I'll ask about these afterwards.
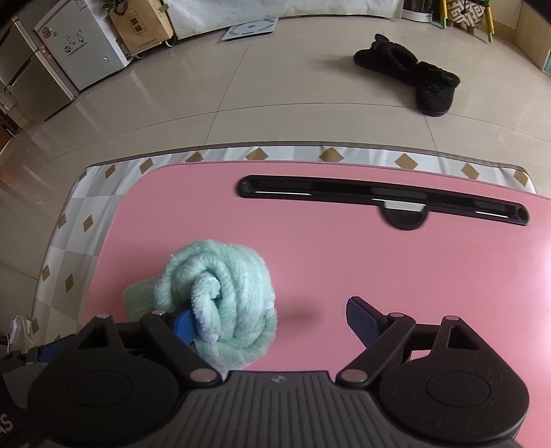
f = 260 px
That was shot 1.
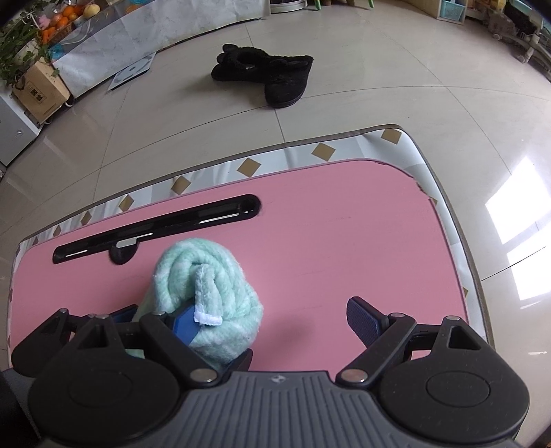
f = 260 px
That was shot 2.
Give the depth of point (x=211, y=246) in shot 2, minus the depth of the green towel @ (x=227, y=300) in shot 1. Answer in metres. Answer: 0.027
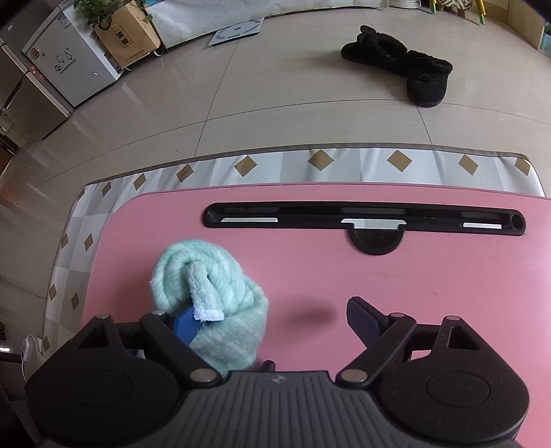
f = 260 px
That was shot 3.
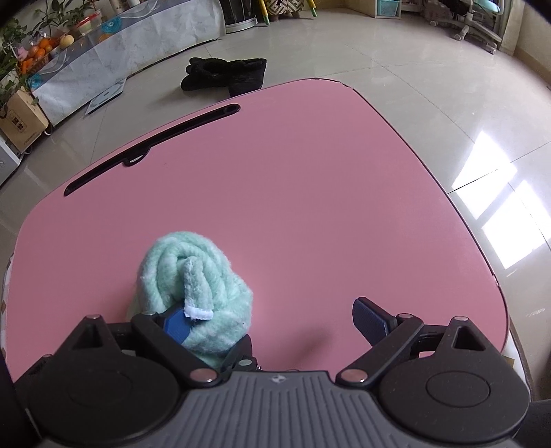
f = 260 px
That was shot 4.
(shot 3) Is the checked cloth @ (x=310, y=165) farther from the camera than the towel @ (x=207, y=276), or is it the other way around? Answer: checked cloth
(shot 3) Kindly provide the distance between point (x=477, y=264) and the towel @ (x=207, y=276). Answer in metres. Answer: 0.185
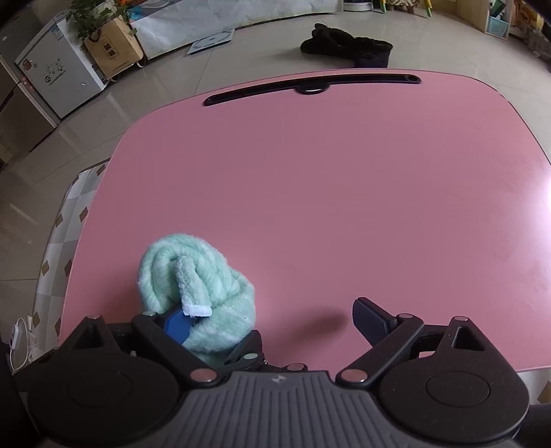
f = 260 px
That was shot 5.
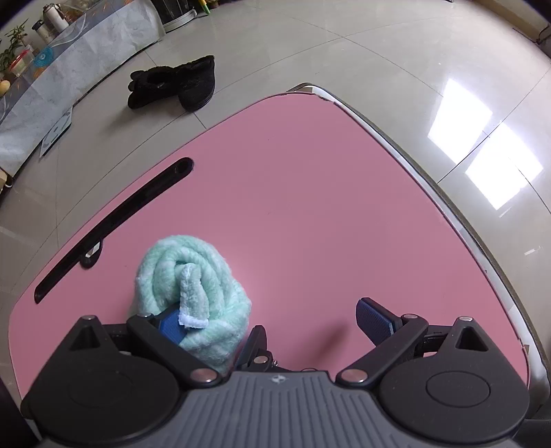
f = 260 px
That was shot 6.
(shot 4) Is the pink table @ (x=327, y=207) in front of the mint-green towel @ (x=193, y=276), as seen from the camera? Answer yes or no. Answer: No
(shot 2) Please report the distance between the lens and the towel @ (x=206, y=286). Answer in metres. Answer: 0.120
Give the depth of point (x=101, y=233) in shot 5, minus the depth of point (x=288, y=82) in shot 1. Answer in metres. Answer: -0.451
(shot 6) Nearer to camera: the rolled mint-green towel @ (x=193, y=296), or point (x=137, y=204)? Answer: rolled mint-green towel @ (x=193, y=296)
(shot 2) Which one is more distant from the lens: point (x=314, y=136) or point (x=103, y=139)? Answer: point (x=103, y=139)
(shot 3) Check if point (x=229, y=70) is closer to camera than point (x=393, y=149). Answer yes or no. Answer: No
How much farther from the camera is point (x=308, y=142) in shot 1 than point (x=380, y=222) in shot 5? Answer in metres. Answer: 0.389
